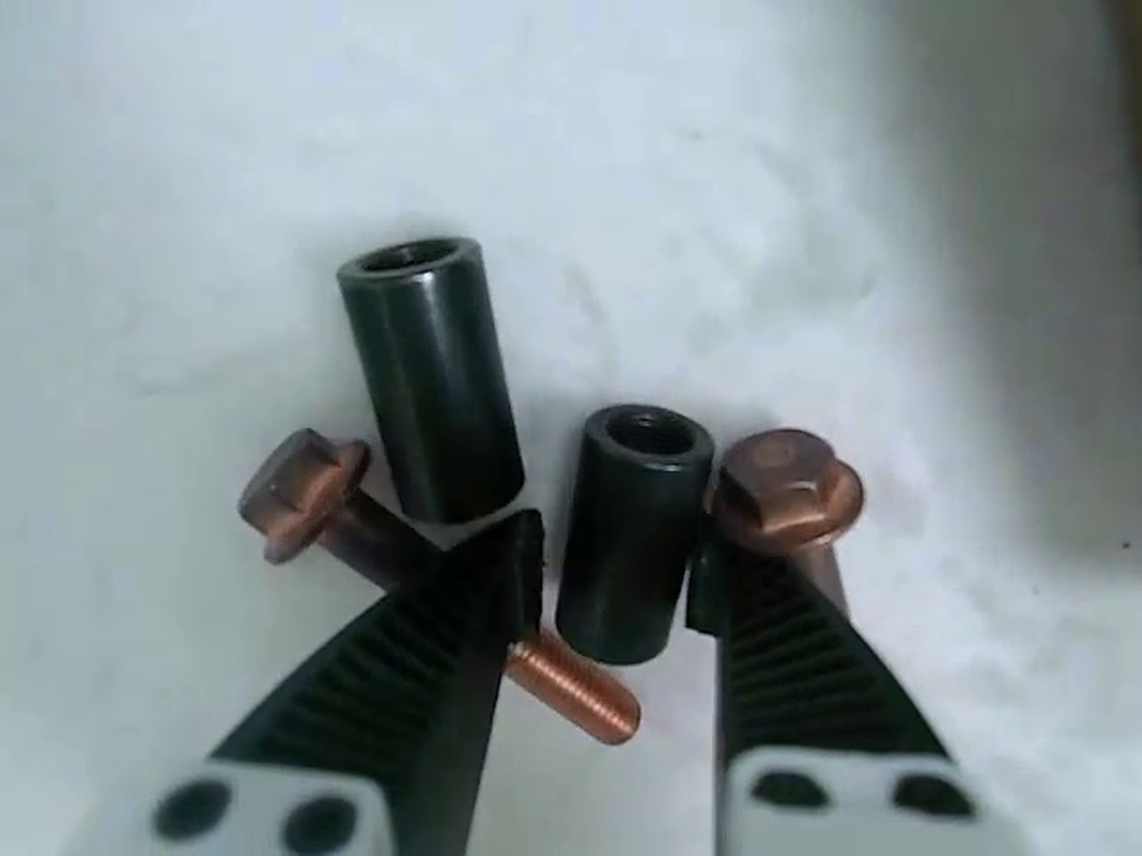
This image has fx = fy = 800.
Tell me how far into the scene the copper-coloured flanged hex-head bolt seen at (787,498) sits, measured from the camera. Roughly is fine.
Approximately 11 centimetres.
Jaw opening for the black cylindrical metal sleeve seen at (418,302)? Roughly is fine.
Probably around 2 centimetres.
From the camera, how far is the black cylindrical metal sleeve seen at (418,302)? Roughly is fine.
Depth: 10 centimetres.
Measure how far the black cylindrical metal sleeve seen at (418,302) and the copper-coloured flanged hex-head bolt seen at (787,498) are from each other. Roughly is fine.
Estimated: 6 centimetres.
